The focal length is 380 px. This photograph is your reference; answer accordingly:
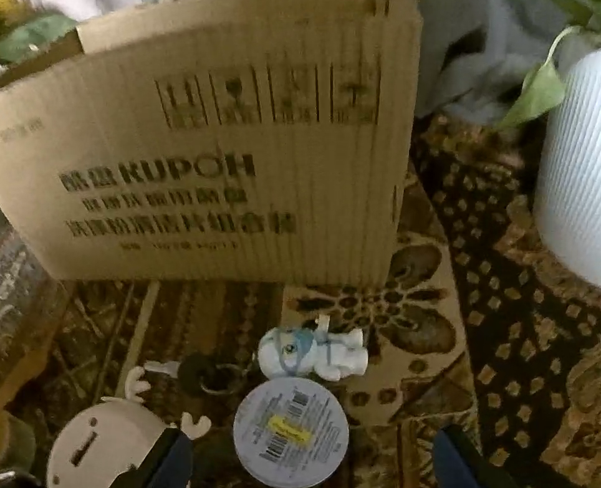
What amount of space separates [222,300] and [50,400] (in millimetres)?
121

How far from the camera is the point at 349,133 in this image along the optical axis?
0.458 ft

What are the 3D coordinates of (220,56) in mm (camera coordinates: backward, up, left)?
(-120, 66, 27)

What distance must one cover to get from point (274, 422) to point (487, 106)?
0.327 meters

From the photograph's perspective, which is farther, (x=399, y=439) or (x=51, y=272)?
(x=51, y=272)

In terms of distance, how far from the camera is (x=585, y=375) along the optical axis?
0.163 meters

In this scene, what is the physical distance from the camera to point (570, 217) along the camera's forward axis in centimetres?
20.3

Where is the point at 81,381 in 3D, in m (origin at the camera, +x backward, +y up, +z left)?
(-0.183, -0.071, 0.125)

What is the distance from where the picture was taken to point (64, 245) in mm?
204

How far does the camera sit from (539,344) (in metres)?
0.180

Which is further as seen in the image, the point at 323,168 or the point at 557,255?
the point at 557,255

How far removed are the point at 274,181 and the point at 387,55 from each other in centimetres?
7.1

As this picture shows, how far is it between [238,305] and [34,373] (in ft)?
0.430

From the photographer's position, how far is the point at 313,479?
0.428 feet

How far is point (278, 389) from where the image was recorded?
15.6 centimetres

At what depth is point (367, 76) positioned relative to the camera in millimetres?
121

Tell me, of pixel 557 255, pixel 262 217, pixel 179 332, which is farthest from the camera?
pixel 557 255

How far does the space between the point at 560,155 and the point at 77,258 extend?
0.305 m

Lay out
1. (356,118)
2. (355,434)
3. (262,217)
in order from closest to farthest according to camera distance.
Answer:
1. (356,118)
2. (355,434)
3. (262,217)

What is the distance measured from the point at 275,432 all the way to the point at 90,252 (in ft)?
0.505

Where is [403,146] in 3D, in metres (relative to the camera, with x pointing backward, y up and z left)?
(-0.143, 0.039, -0.039)

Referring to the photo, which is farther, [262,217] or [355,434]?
[262,217]

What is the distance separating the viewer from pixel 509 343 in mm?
182
